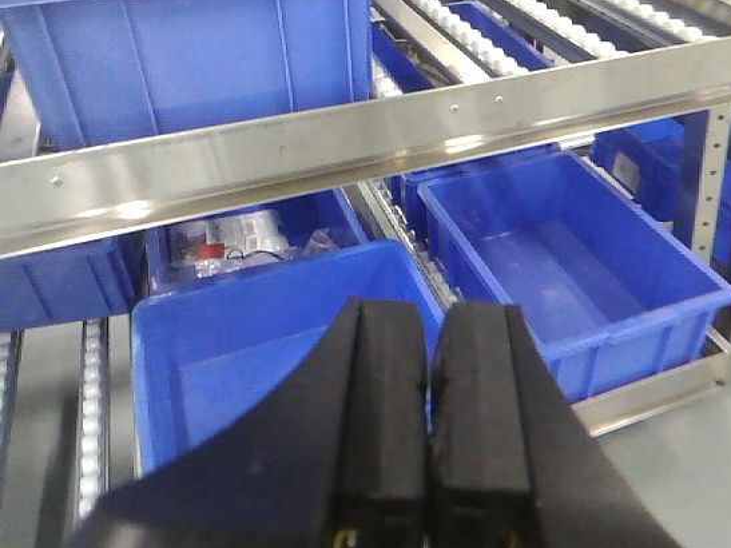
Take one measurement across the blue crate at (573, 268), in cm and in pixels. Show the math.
Physical size ≈ 49.8 cm
Endpoints: (477, 174), (673, 366)
Apparent size = √((673 − 477)² + (366 − 174)²) = 274 px
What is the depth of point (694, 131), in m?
0.964
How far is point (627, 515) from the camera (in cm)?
6.6
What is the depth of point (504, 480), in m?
0.073
